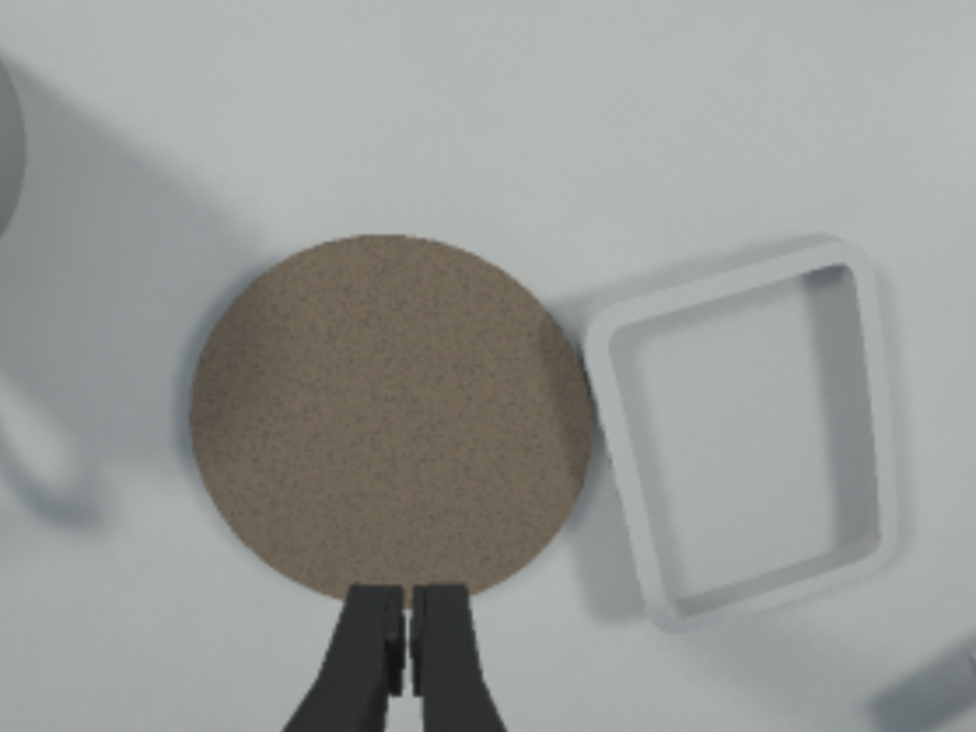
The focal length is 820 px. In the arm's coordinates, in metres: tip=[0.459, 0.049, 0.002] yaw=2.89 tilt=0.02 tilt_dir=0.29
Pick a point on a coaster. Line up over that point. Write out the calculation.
Coaster: at (390, 418)
Spot straight below the gripper: (428, 452)
Offset right in the picture ≈ -0.009 m
Offset up in the picture ≈ 0.009 m
Picture right, in the arm's axes = (cos(yaw), sin(yaw)) = (cos(2.89), sin(2.89)) = (-0.969, 0.249)
Picture up, in the arm's axes = (-sin(yaw), cos(yaw)) = (-0.249, -0.969)
Move = offset right × picture right + offset up × picture up = -0.009 × (-0.969, 0.249) + 0.009 × (-0.249, -0.969) = (0.006, -0.011) m
New position = tip + move = (0.459, 0.049) + (0.006, -0.011) = (0.465, 0.038) m
Length of the move = √(0.006² + (-0.011)²) = 0.013 m
Lined up to begin with (within 0.02 m)? 0.013 < 0.02, so yes
